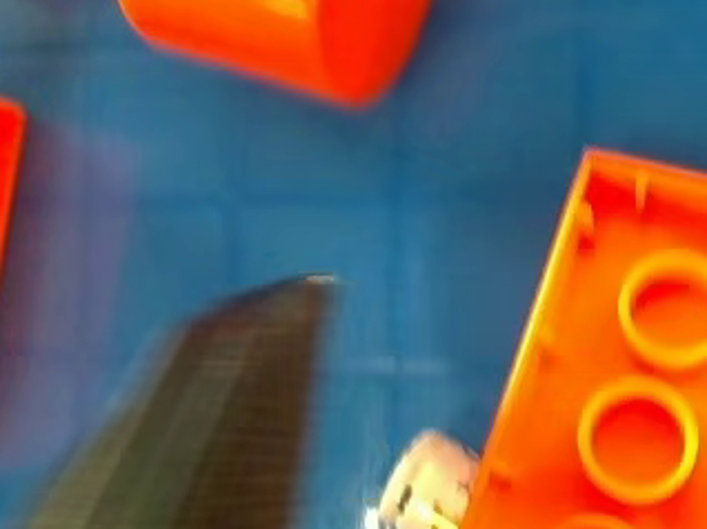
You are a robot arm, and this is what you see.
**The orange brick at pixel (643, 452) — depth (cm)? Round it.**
around 10cm

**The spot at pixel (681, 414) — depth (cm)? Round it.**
around 9cm

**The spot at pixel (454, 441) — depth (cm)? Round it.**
around 12cm

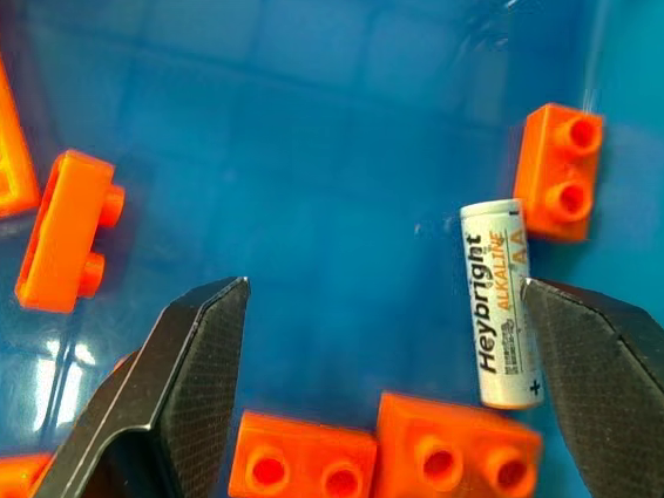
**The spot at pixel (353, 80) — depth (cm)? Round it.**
around 13cm

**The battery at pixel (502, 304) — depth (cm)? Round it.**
around 12cm

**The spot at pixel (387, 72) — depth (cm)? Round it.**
around 14cm

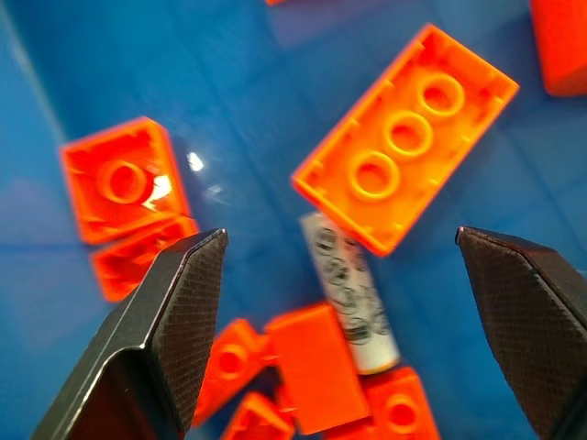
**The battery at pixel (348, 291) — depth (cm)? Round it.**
around 11cm

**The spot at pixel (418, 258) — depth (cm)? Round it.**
around 12cm

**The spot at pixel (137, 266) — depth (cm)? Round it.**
around 12cm

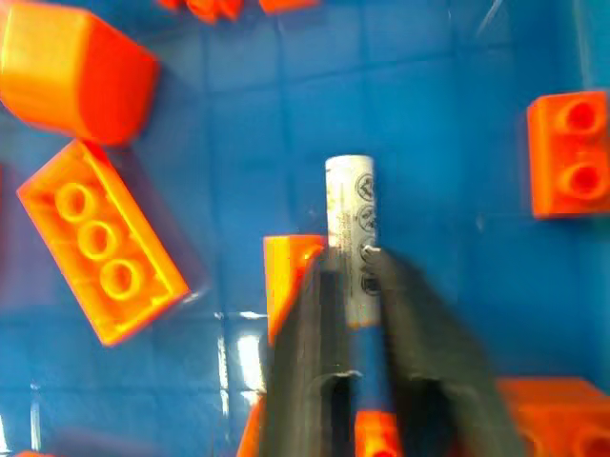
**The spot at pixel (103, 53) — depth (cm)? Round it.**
around 11cm

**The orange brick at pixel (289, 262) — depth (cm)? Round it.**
around 11cm

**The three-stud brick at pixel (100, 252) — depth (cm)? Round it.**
around 13cm

